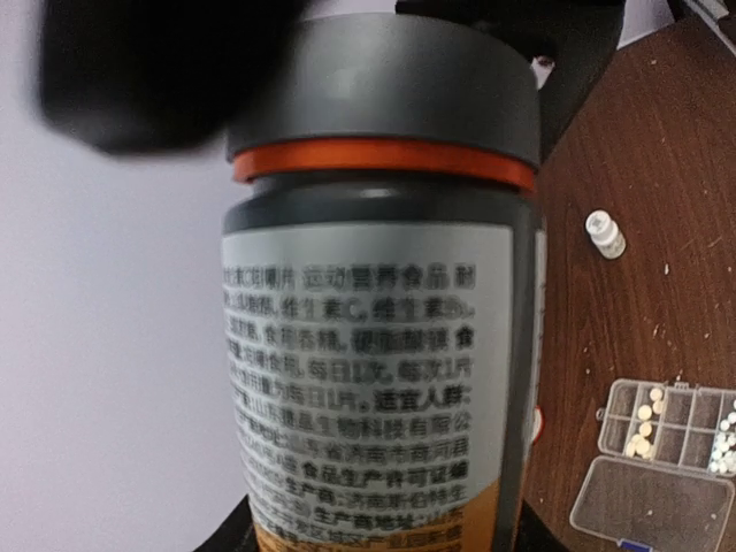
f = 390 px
Input: Along the viewing direction, how far away is point (x=147, y=375)?
Output: About 48.2 centimeters
Input: Not the pixel distance, the real one: how far is point (x=82, y=415) from point (x=220, y=447)?
Output: About 21.4 centimeters
Input: Estimate how far from the lens point (x=82, y=415) is.
Output: About 40.5 centimeters
Input: closest to cam between point (x=568, y=177) and point (x=220, y=447)?
Output: Point (x=568, y=177)
